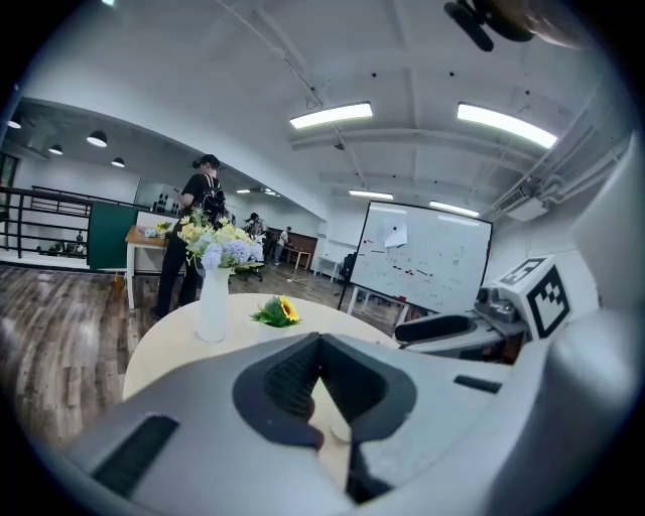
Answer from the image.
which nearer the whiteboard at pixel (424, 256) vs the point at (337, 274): the whiteboard at pixel (424, 256)
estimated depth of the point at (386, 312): 3.3 meters
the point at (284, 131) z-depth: 2.8 meters
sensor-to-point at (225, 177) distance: 3.9 meters
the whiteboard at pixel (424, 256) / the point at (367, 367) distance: 1.4 meters
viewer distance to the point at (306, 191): 4.2 meters
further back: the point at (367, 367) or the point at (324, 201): the point at (324, 201)
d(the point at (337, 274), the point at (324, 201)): 2.5 meters
